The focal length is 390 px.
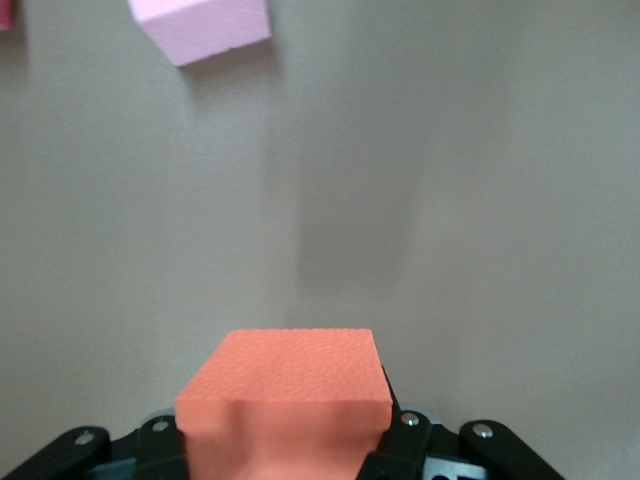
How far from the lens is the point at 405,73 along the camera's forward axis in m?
0.24

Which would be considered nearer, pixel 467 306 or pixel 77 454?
pixel 77 454

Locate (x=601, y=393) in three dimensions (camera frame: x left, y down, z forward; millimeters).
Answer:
(-204, 111, 279)

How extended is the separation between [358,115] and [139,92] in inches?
5.23

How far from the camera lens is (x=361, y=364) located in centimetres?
12.8

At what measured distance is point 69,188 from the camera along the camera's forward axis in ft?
0.77

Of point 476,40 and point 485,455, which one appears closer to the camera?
point 485,455

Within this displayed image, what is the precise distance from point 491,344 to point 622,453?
139 millimetres

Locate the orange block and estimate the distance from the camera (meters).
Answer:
(286, 401), 0.106 meters

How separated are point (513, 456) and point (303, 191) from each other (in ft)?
0.60

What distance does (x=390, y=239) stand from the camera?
0.829 feet

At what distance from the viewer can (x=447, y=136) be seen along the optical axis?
9.67 inches

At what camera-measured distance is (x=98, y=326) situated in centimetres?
24.8

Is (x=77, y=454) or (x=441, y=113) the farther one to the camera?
(x=441, y=113)

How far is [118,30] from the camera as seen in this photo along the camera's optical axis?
0.738ft

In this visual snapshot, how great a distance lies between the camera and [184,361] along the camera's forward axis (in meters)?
0.26

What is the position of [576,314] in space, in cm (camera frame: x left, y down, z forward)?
(-17.8, 5.1, 26.9)

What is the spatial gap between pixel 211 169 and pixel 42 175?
0.10 metres
